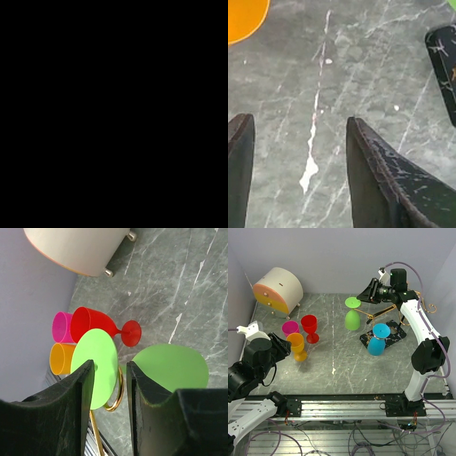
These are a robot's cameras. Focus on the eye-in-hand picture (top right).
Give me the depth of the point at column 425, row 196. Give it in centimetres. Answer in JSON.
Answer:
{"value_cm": 8.8}
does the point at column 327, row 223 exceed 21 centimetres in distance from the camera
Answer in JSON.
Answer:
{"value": true}
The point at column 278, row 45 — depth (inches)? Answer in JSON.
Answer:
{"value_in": 19.3}
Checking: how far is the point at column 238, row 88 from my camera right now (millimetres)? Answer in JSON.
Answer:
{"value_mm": 457}
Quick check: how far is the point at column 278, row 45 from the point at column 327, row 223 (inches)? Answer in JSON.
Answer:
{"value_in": 8.0}
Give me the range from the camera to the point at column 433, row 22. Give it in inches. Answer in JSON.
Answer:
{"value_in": 24.9}
